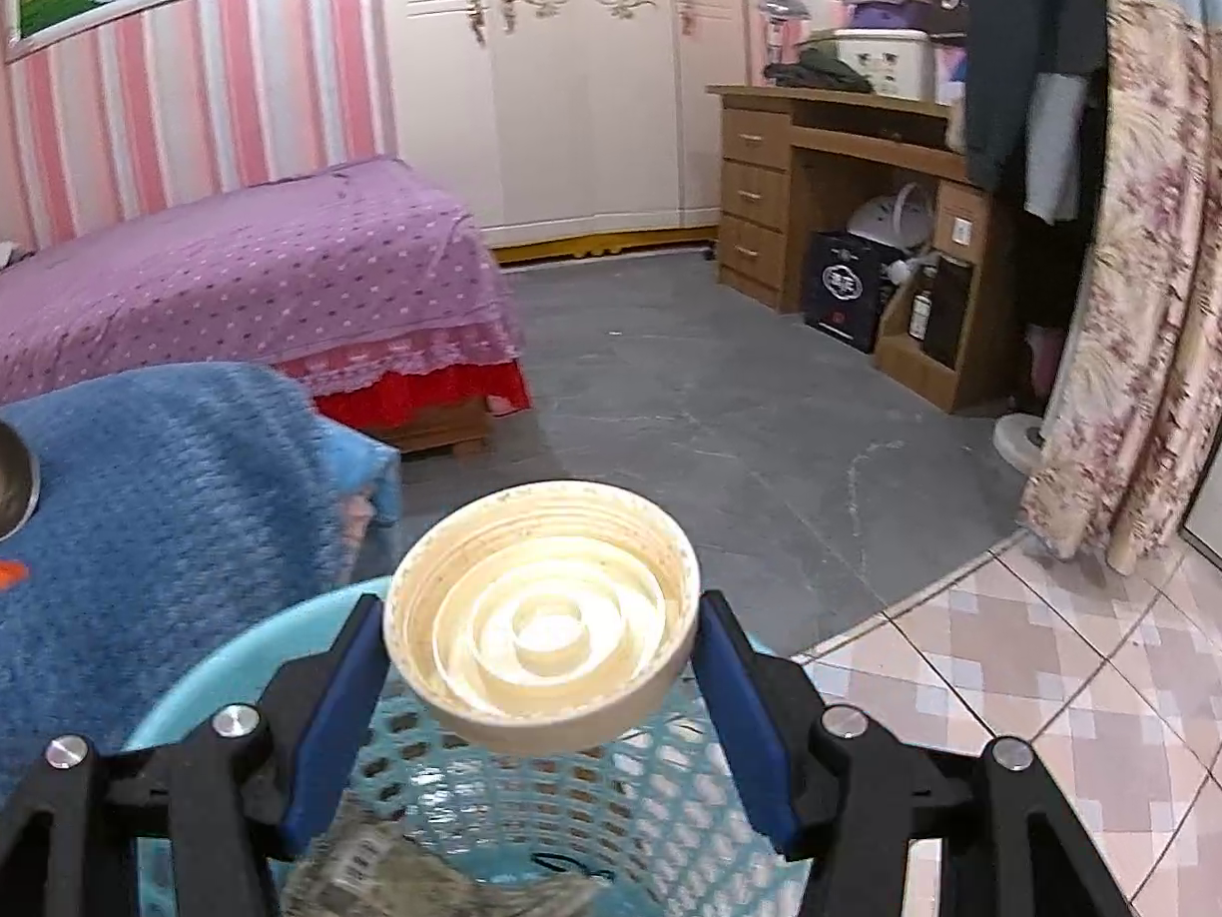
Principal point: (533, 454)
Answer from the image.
Where would the cream round plastic lid be in the camera's coordinate system (x right, y down, z forward)? Give x, y, z in inches. -> (0.1, 1.3, 4.6)
